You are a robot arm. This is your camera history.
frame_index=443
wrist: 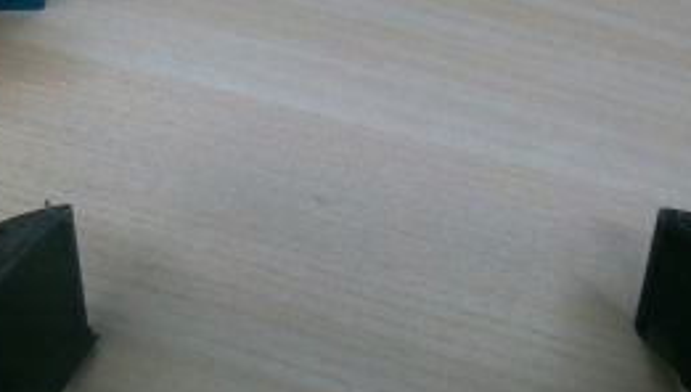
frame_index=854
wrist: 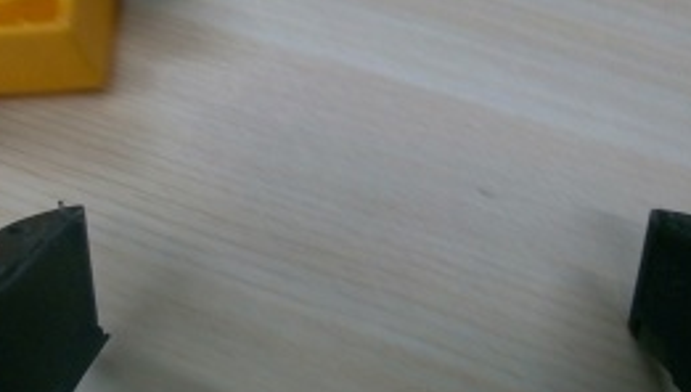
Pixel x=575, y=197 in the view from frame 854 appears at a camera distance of 11.0cm.
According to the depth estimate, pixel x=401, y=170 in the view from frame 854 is 11.2cm from the camera.
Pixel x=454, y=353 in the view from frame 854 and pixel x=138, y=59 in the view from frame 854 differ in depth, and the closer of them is pixel x=454, y=353 in the view from frame 854.
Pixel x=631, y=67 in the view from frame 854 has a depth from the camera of 12.1cm.
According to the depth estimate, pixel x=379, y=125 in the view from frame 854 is 11.5cm from the camera.
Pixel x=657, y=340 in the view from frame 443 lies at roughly 9.2cm from the camera.
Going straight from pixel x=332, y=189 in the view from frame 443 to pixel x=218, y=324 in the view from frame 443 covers 3.2cm.
